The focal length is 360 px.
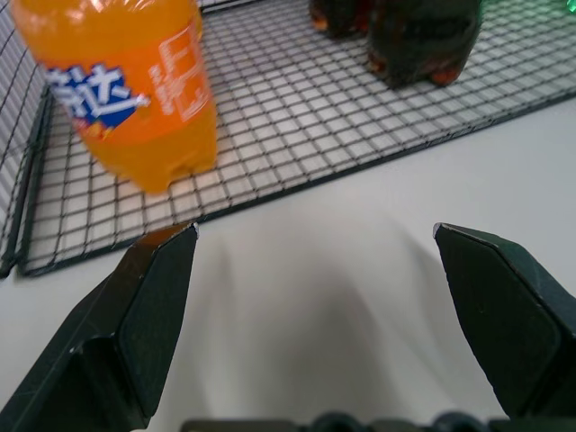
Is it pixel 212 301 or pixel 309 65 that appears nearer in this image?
pixel 212 301

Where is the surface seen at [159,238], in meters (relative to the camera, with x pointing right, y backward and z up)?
(-0.031, -0.085, -0.005)

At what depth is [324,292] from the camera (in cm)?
12.9

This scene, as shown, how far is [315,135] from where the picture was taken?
190 millimetres

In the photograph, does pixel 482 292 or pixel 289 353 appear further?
pixel 289 353

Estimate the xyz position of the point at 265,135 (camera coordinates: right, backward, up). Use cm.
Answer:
(-1.2, -19.5, 4.5)

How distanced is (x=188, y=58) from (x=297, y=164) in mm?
68

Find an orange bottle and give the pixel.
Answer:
(126,91)

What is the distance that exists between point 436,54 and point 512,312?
163 millimetres

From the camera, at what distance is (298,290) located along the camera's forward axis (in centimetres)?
13.1

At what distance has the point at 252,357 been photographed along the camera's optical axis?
116mm

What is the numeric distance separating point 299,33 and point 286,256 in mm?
212

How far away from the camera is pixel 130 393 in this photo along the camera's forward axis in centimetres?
6.6

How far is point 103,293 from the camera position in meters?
0.07

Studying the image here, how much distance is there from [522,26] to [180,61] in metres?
0.25

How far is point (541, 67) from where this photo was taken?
0.698ft

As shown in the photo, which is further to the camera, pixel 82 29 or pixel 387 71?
pixel 387 71

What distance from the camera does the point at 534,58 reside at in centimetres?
22.1
